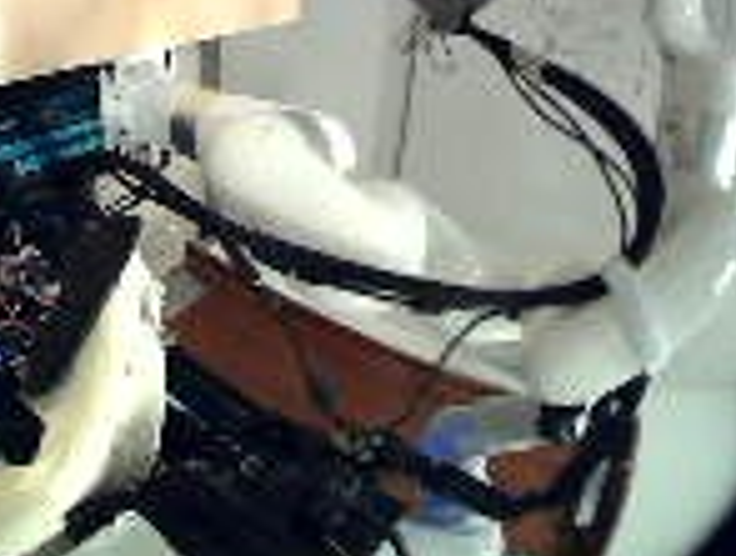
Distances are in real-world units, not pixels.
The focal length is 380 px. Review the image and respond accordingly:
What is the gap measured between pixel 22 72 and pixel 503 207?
1.284 metres

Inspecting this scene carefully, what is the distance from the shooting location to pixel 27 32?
209 mm

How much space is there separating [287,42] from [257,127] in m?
1.057

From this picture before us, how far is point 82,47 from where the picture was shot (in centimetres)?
27.5

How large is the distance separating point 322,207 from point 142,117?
287mm

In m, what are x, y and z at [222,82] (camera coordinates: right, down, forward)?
(-0.554, -0.747, 1.308)

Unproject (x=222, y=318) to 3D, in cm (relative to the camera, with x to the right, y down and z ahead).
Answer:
(-59.4, 20.0, 167.7)

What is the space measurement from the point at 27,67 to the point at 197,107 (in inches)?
7.68

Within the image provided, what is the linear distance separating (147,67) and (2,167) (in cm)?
24.3

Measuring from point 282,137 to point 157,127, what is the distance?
0.202 metres

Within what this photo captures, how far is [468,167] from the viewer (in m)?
1.218

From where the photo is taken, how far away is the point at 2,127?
0.273 metres

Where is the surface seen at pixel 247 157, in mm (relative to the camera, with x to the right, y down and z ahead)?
(-95, -93, 293)

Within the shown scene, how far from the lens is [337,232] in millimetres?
294

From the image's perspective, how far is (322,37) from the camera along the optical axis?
108.0 centimetres

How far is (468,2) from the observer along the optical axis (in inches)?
9.12

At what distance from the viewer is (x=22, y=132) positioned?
30.0cm

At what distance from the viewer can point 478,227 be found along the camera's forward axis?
1336mm
